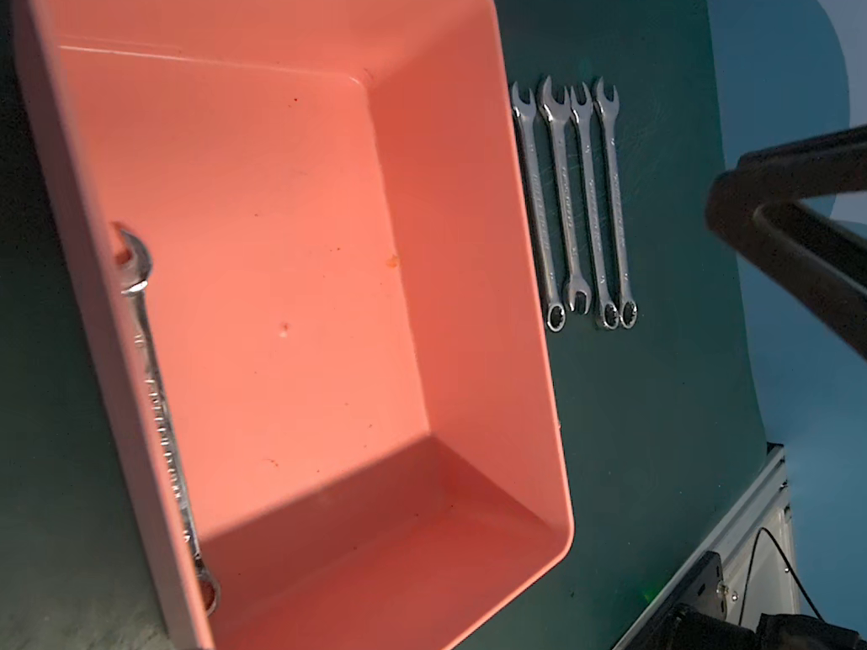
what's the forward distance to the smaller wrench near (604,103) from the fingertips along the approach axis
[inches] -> That'd be 14.6 in.
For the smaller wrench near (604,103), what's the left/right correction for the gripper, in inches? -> Around 2.9 in right.
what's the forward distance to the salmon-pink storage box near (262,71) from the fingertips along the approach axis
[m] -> Roughly 0.195 m.
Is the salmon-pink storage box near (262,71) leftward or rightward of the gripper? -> Easy: left.
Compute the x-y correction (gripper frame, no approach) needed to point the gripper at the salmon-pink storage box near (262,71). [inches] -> Go 4.1 in left and 2.5 in up.
